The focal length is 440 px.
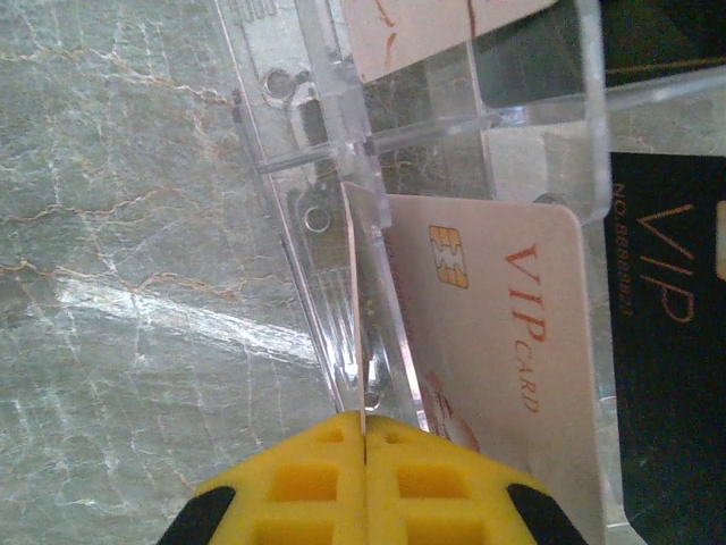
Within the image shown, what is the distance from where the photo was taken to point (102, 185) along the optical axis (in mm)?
123

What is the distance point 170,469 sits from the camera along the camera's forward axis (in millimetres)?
156

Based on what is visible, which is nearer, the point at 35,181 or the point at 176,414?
the point at 35,181

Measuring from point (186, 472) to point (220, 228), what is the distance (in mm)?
92

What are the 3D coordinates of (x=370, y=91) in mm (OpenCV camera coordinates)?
(1, -46, 114)

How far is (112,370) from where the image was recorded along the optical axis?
14.3 centimetres

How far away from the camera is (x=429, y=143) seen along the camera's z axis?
0.386 ft

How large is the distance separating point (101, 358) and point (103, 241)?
40 millimetres

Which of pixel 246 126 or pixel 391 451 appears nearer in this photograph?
pixel 391 451

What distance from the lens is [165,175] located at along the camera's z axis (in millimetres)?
123

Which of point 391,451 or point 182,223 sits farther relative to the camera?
point 182,223

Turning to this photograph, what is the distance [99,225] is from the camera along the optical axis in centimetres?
12.7

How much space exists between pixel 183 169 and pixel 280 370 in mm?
68

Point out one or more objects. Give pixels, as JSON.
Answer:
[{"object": "pinkish VIP card", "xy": [499, 329]}, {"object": "clear stand", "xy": [297, 148]}, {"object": "thin credit card", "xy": [354, 295]}, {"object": "black VIP card", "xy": [664, 341]}]

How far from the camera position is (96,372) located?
5.64 inches

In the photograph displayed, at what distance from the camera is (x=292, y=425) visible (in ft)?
0.49

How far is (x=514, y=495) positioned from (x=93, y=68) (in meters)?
0.13

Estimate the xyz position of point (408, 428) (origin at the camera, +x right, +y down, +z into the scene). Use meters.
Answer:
(0.008, 0.030, 0.082)
